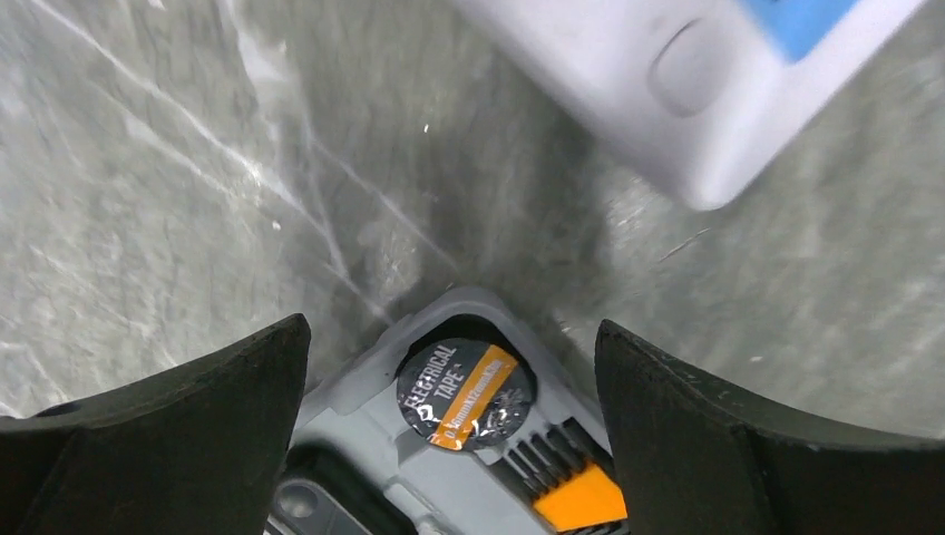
**Question:** By how much should the gripper move forward to bring its tips level with the white power strip (cm)?
**Answer:** 1.0 cm

**Question:** Is the gripper going to be short of the blue cube socket even after moving 4 cm in the direction it points? (Y/N)
**Answer:** N

**Question:** How far to the left or right of where the gripper is pointing is the blue cube socket (cm)?
**Answer:** 7.1 cm to the right

**Question:** Estimate how far the white power strip sits to the left or right of the gripper tips. Report lengths in cm.
**Answer:** 5.1 cm to the right

